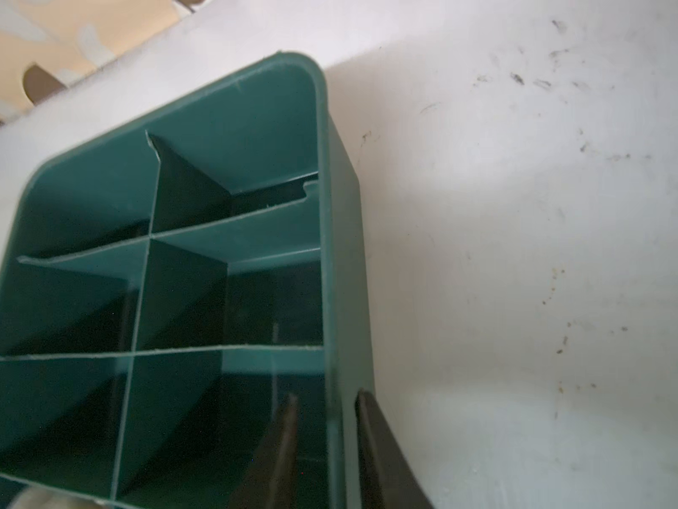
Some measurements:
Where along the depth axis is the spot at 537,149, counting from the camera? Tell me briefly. 161mm.
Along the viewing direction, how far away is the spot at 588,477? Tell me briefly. 126mm from the camera.
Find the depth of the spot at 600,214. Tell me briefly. Roughly 145mm from the viewpoint.
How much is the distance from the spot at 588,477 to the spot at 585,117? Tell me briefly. Estimated: 162mm.
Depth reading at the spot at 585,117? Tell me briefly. Close to 156mm.
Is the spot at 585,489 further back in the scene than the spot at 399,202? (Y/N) N
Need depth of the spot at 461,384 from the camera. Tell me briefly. 148mm from the camera.
